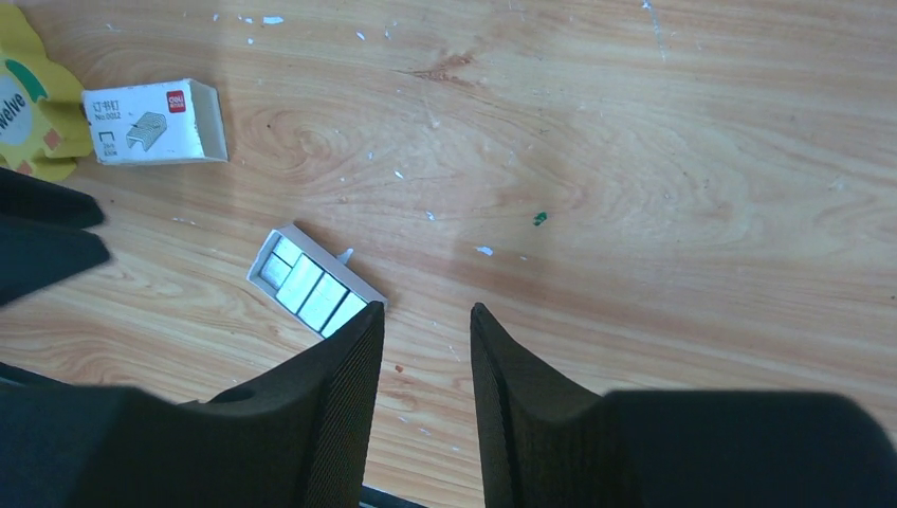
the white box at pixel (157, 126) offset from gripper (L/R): left: 11.4 cm
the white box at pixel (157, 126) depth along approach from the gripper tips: 7.9 cm
